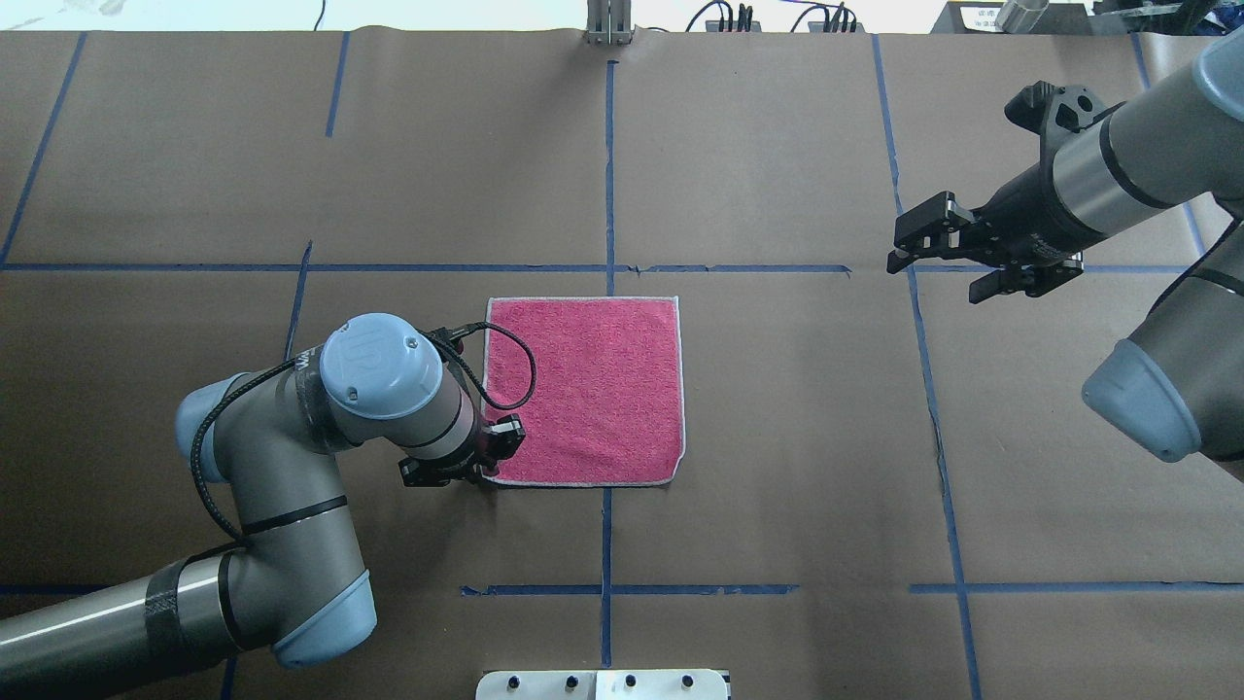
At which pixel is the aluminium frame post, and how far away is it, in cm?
(608, 22), 99.2 cm
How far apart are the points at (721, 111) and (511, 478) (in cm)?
59.8
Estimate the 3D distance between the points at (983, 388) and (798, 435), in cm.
24.1
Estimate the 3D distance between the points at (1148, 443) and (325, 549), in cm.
56.4
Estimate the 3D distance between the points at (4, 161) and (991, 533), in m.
1.37
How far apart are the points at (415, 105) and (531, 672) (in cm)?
77.3
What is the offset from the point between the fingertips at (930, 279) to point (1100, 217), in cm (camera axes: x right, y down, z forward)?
3.1, -2.3, -19.1
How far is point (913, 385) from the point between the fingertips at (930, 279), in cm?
22.5
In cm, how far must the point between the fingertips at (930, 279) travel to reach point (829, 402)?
22.5
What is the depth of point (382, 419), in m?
0.50
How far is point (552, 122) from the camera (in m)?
0.98
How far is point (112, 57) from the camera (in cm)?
102.0
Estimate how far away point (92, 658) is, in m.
0.46
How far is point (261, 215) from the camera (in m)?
0.92
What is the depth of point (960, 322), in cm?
87.1
